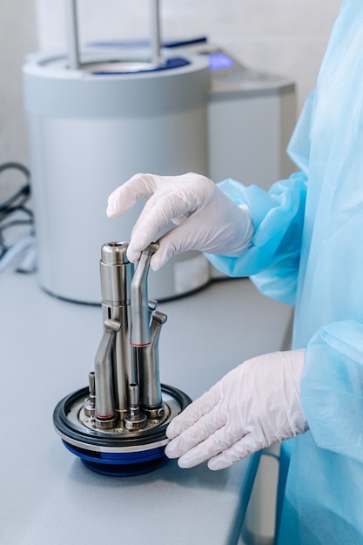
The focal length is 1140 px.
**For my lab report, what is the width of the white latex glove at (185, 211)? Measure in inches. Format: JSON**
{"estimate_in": 3.6}

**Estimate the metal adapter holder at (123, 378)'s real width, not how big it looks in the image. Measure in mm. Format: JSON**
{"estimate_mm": 110}

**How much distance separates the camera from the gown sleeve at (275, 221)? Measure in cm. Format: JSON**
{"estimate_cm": 113.8}

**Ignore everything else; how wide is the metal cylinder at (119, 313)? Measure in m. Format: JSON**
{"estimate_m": 0.022}

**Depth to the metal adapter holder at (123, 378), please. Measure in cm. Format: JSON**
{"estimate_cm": 101.9}

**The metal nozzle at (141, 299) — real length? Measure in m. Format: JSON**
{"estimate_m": 0.088}

